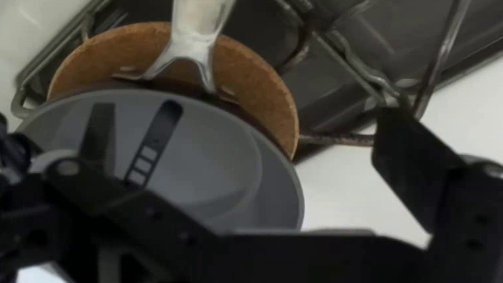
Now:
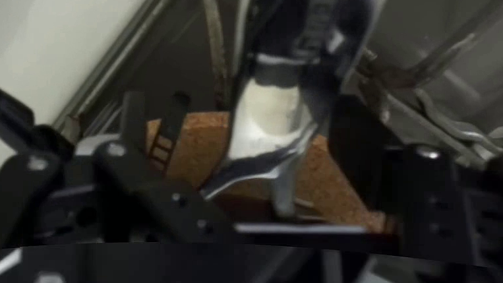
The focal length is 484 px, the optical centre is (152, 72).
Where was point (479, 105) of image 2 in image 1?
[391, 58]
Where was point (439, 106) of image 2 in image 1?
[361, 54]
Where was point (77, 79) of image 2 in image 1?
out of view
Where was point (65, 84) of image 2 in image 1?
out of view
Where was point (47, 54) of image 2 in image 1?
out of view
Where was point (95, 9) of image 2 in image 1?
out of view
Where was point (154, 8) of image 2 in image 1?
out of view
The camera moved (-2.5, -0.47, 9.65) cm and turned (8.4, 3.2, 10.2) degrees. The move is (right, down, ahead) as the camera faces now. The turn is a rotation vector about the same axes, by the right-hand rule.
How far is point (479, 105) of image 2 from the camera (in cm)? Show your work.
Same point in image 1: (391, 58)
Lens distortion: small
Without the rotation = (391, 58) rotated by (-8.4, -3.2, -10.2) degrees = (359, 89)
Parallax in x = 359 - 479 = -120 px
Pixels from centre = 359 - 152 = 207 px
Depth = (focal length * move right - pixels from centre * move ahead) / parallax = (484 * (-2.5) - 207 * 9.65) / (-120) = (-1210 - 1997.55) / (-120) = -3207.55 / (-120) = 26.7 cm
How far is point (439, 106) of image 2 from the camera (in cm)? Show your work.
Same point in image 1: (361, 54)
Lens distortion: small
Without the rotation = (361, 54) rotated by (-8.4, -3.2, -10.2) degrees = (330, 91)
Parallax in x = 330 - 439 = -109 px
Pixels from centre = 330 - 152 = 178 px
Depth = (focal length * move right - pixels from centre * move ahead) / parallax = (484 * (-2.5) - 178 * 9.65) / (-109) = (-1210 - 1717.7) / (-109) = -2927.7 / (-109) = 26.9 cm
